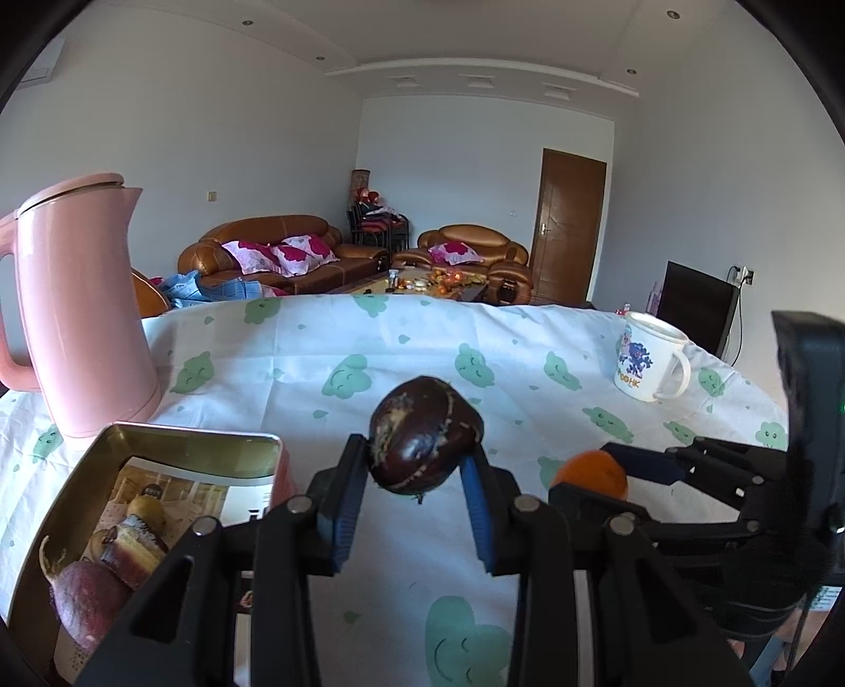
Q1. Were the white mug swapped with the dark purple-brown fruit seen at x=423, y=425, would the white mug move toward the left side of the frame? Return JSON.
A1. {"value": "yes"}

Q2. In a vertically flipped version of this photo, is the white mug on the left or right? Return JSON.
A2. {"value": "right"}

